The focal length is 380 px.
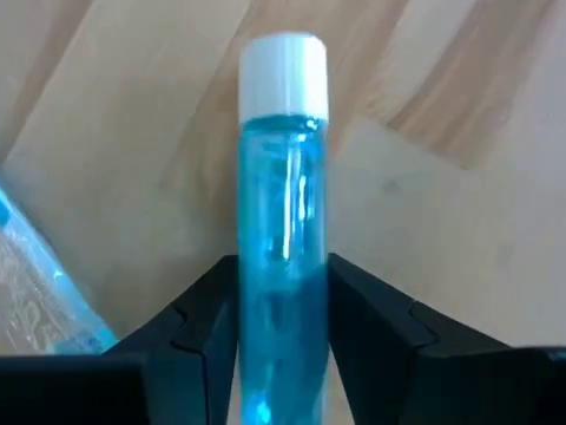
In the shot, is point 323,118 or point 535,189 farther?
point 535,189

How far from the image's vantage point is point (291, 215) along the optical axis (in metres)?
0.085

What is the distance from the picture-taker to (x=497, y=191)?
112 mm

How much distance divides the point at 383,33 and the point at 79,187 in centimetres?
9.4

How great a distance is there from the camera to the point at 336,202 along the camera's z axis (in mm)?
107

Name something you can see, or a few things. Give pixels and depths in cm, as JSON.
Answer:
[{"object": "blue bottle", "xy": [281, 224], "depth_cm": 8.4}]

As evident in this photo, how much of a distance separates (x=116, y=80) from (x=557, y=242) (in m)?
0.131

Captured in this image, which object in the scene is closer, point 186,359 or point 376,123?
point 186,359

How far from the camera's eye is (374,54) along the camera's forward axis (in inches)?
4.29

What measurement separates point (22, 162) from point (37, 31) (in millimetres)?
36

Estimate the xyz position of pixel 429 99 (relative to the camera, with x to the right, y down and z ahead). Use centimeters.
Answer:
(4.1, -3.1, 11.0)

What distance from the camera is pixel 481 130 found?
0.367 ft

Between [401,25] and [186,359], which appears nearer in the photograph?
[186,359]

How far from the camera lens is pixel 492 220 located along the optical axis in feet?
0.367

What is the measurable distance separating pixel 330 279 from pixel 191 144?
0.051m

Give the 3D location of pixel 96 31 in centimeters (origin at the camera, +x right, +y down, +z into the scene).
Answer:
(-5.1, -5.0, 10.0)

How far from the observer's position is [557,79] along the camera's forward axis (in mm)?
115

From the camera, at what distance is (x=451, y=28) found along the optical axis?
4.39 inches
